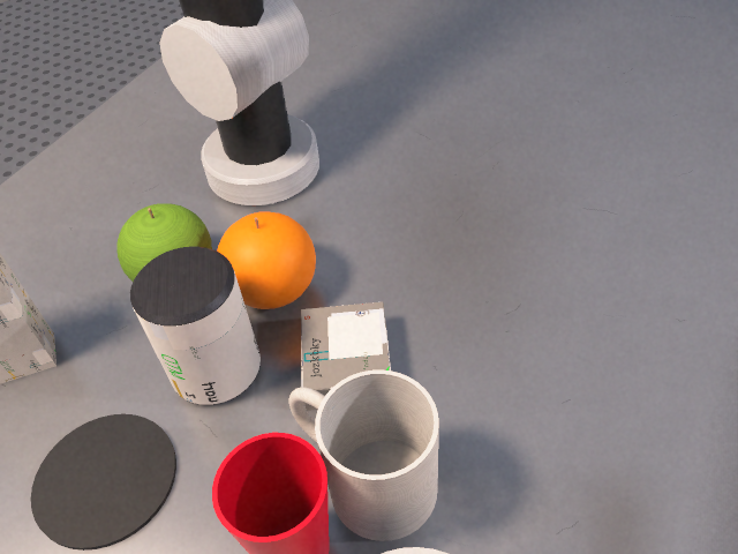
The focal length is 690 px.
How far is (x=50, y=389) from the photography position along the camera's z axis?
0.565 meters

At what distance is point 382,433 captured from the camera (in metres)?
0.502

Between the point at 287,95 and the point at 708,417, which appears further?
the point at 287,95

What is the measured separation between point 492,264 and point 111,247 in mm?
367

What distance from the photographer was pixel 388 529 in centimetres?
45.0

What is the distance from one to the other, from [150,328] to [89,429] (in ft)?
0.393

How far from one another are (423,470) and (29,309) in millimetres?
348

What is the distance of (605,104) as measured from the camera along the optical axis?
0.775m

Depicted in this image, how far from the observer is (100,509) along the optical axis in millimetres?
488

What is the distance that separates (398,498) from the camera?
0.418m

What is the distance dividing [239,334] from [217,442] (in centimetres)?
8.6

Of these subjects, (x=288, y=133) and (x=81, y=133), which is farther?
(x=81, y=133)

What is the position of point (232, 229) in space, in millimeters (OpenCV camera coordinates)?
(-114, -40, 574)

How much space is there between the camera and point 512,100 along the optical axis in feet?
2.596

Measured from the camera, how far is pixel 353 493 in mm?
417

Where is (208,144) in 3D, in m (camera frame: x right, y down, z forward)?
(-0.167, -0.137, 0.715)

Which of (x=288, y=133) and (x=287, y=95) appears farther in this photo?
(x=287, y=95)

